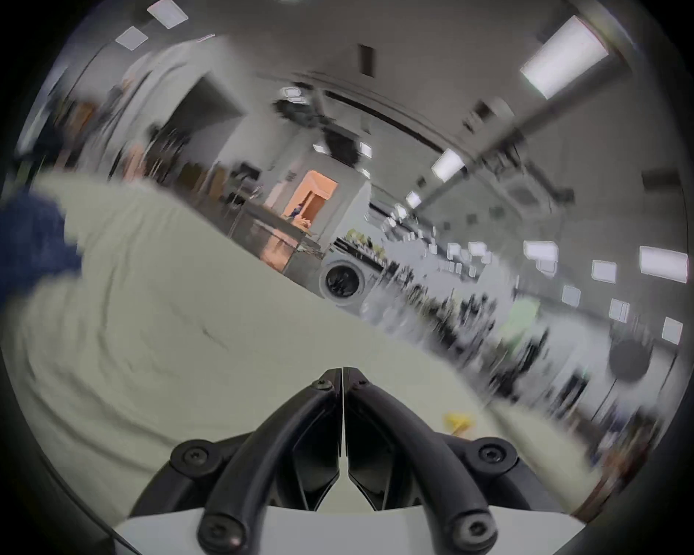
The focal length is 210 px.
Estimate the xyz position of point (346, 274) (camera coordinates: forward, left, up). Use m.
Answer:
(2.262, 0.006, 0.036)

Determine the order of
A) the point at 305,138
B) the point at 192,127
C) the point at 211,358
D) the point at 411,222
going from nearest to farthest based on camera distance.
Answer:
the point at 211,358 → the point at 192,127 → the point at 305,138 → the point at 411,222

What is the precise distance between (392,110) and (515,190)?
4.06 meters

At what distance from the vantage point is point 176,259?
491 mm

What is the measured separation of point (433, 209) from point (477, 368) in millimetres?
6412

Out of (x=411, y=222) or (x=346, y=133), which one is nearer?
(x=346, y=133)

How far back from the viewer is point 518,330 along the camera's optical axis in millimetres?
3854

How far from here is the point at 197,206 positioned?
3.27 meters

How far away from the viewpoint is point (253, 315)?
0.52 meters

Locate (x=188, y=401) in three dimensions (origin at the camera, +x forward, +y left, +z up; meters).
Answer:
(0.214, 0.234, -0.183)

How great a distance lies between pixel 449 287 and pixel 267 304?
873.4 cm

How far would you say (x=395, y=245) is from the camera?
806.3cm

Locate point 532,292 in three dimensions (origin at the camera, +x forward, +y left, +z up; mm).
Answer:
(5814, -6954, -535)

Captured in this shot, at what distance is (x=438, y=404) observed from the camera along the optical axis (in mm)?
577

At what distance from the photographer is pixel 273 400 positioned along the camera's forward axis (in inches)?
12.65

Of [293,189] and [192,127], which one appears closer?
[192,127]

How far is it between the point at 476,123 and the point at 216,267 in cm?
621.0

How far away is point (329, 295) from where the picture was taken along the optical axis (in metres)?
2.20

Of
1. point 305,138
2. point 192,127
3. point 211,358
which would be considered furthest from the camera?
point 305,138

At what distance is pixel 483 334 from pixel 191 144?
953.5 cm

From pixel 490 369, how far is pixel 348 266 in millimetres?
4863

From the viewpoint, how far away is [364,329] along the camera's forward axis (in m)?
0.91
